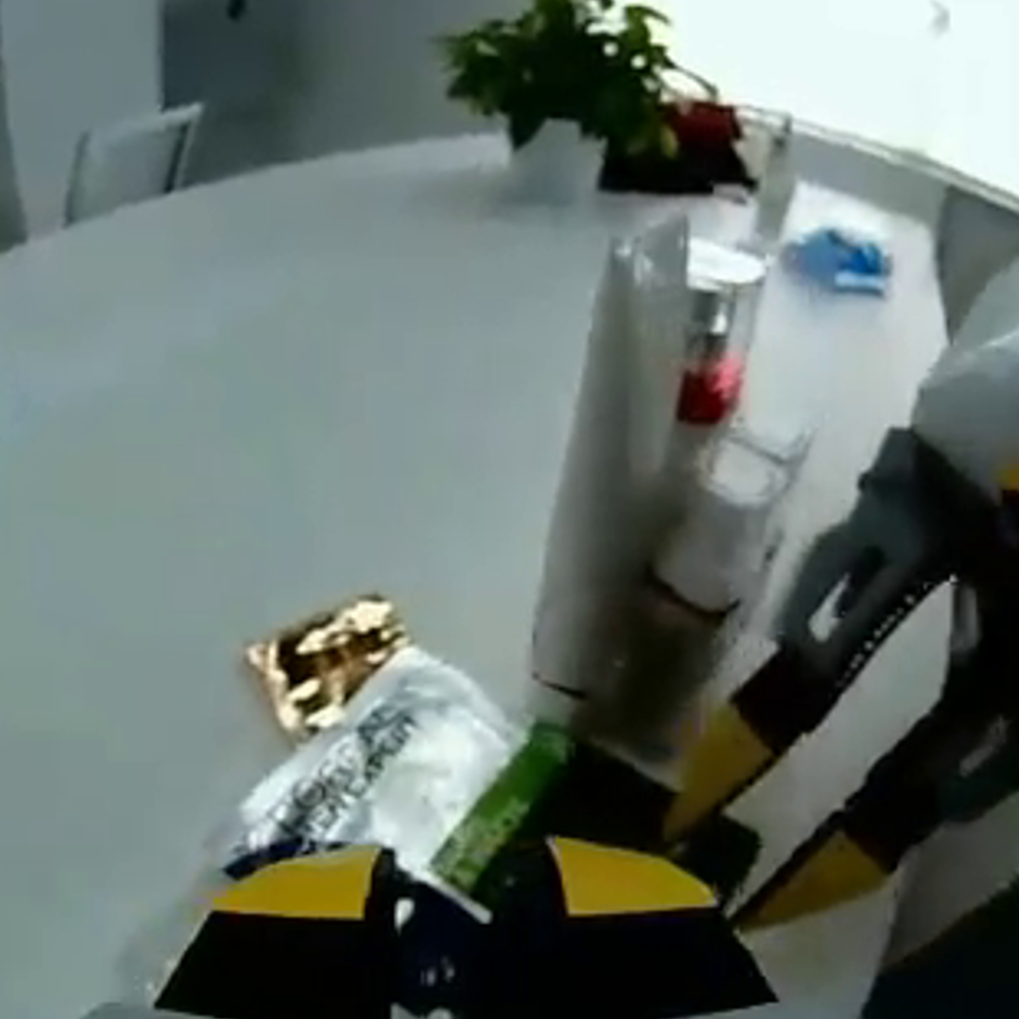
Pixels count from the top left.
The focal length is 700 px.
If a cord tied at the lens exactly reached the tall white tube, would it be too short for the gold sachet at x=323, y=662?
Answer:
Yes
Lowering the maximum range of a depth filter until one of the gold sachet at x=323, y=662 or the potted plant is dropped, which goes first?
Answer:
The potted plant
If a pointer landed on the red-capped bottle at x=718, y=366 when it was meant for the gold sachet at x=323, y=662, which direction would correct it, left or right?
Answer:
Left
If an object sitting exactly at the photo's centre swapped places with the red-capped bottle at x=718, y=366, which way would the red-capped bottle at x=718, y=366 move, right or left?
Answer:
Left
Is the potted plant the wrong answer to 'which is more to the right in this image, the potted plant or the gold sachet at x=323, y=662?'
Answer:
No
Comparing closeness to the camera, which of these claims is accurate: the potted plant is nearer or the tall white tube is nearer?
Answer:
The tall white tube is nearer
